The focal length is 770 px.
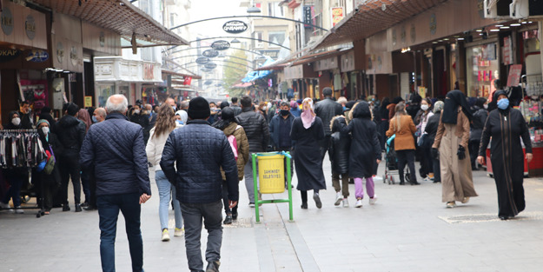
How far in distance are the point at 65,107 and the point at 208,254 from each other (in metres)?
7.42

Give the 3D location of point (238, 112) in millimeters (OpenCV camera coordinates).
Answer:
(-762, -541, 17719)

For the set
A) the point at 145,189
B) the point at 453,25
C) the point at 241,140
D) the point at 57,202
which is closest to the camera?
the point at 145,189

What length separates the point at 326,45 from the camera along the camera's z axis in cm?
2941

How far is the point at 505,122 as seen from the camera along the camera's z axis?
1010 centimetres

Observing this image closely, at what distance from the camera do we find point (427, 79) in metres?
24.4

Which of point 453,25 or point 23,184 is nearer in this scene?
point 23,184

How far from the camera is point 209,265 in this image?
698cm

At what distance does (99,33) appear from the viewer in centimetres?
2139

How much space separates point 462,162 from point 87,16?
10.8 meters

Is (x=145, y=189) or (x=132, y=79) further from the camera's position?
(x=132, y=79)

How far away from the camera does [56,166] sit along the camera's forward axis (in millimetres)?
12406

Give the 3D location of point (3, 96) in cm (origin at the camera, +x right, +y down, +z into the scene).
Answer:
(-573, -84, 1644)

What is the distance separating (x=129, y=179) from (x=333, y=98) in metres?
11.4

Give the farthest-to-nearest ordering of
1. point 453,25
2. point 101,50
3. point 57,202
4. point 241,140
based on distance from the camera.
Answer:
1. point 101,50
2. point 453,25
3. point 57,202
4. point 241,140

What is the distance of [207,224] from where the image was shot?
7.04 m

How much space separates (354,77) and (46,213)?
88.9 feet

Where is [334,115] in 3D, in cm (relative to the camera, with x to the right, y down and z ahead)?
(124, -41, 1500)

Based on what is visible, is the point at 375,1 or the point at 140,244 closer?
the point at 140,244

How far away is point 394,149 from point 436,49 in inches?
335

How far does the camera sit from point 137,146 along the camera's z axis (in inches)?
272

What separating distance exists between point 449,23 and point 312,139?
573 centimetres

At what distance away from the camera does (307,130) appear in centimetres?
1193
